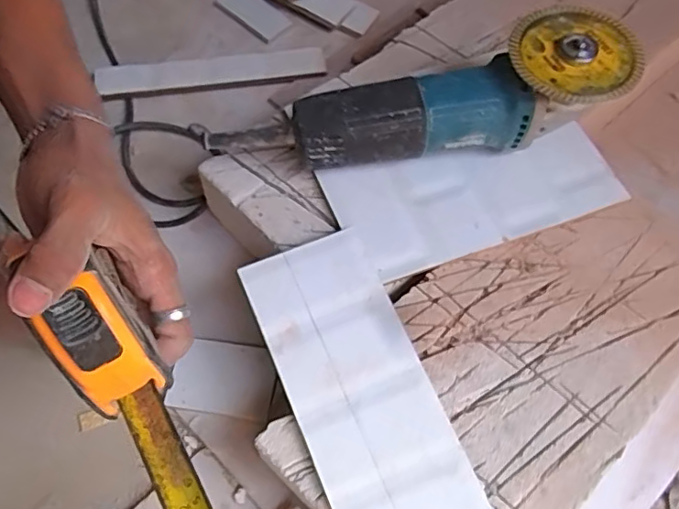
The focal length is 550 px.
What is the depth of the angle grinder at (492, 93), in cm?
45.3
